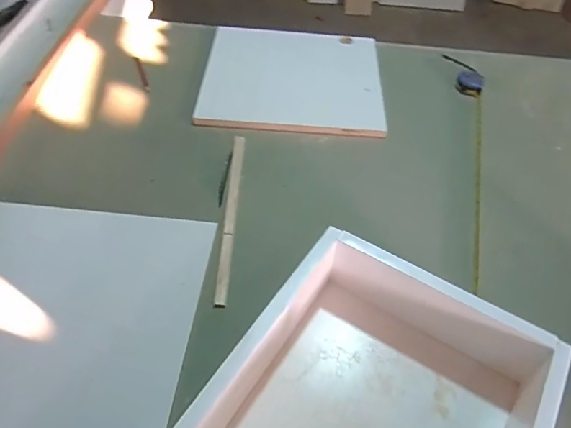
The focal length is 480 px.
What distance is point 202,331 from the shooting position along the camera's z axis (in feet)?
2.33

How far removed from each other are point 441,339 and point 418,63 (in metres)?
0.76

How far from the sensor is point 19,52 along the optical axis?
3.674ft

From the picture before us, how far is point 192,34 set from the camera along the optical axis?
49.18 inches

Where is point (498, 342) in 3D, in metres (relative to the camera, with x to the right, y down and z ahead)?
(0.321, 0.193, 0.696)

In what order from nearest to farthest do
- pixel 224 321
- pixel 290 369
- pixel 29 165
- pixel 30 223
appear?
pixel 290 369, pixel 224 321, pixel 30 223, pixel 29 165

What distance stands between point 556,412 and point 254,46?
1016 mm

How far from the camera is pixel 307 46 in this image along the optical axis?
1.23m

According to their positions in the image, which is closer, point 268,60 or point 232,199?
point 232,199

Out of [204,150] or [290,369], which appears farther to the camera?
[204,150]

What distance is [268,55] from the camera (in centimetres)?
118.7

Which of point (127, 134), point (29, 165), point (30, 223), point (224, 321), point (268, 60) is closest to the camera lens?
point (224, 321)

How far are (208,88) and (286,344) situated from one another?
64.3 cm

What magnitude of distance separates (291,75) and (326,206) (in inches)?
15.35

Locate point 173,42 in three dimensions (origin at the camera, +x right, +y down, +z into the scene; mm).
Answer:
(-285, -440, 1247)

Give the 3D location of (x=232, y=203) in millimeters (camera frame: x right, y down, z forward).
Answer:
(-95, -18, 882)

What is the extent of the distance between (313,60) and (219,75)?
0.24 meters

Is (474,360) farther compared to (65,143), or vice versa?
(65,143)

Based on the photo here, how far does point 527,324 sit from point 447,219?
307mm

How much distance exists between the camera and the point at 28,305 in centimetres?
73.2

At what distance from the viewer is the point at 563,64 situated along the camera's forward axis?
1.16 meters

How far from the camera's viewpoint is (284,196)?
948 mm

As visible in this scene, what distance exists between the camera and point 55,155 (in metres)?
0.95
